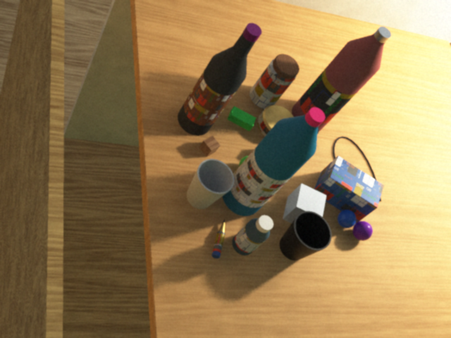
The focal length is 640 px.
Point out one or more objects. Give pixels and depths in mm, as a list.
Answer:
- ball [362, 230]: 1367 mm
- bottle [273, 162]: 1149 mm

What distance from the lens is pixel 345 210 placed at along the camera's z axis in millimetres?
1382

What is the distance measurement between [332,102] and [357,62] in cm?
12.5

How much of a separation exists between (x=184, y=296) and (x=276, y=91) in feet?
1.68

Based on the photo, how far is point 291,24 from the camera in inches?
65.74

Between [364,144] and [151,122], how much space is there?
0.54 metres

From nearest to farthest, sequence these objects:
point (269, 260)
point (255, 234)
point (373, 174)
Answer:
1. point (255, 234)
2. point (269, 260)
3. point (373, 174)

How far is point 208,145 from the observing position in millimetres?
1326

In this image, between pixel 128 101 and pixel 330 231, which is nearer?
pixel 330 231

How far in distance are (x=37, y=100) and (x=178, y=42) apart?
482mm

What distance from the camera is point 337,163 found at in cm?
138.4

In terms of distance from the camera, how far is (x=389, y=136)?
5.276 feet

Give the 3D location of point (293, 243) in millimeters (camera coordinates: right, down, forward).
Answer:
(133, 145, 1248)

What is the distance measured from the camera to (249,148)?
4.602 feet

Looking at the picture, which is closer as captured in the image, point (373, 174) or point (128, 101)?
point (373, 174)

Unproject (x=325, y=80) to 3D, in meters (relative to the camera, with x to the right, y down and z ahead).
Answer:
(0.218, -0.192, 1.386)

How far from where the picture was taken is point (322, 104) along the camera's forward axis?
142.1cm

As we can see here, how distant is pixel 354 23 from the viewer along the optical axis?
1781 mm
